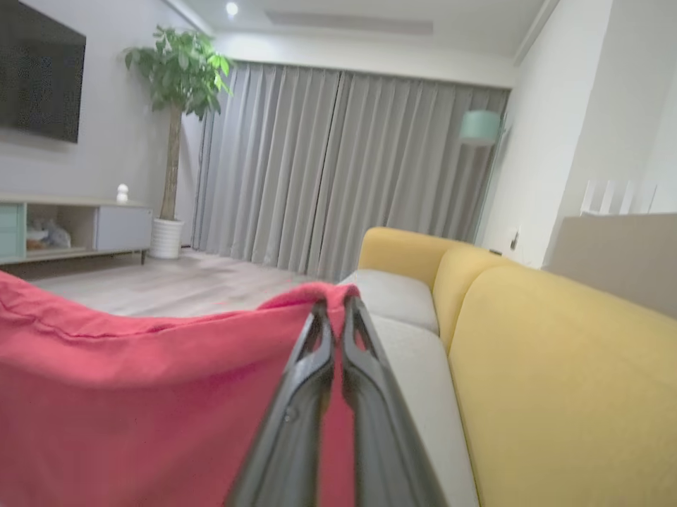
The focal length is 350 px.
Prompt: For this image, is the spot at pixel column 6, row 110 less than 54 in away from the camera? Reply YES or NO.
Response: NO

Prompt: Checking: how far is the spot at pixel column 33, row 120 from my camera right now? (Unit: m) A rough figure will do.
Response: 2.08 m

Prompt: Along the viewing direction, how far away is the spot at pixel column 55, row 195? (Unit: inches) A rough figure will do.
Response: 92 in

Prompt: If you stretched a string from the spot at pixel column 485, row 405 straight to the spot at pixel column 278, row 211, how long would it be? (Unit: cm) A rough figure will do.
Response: 326 cm

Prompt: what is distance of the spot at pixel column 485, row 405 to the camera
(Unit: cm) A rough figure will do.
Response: 72 cm

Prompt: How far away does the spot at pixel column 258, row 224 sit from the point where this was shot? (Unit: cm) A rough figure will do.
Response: 379 cm

